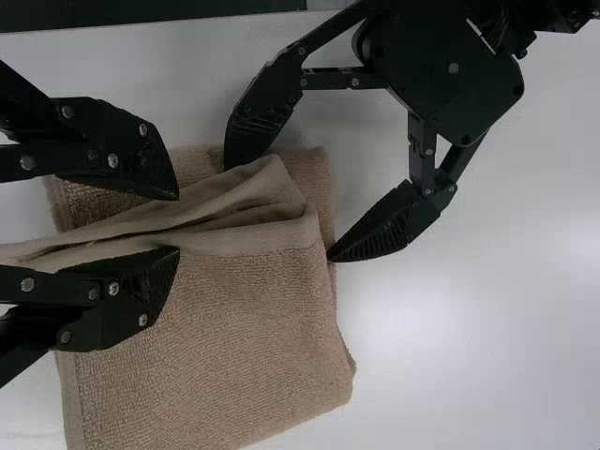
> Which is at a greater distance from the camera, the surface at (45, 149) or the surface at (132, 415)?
The surface at (132, 415).
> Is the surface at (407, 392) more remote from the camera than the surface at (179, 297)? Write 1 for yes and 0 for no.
1
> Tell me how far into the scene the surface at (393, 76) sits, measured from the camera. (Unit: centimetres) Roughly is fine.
18 cm.
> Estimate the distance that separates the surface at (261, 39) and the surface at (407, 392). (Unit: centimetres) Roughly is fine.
35 cm.
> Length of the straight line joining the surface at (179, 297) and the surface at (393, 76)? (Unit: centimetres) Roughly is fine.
17 cm.
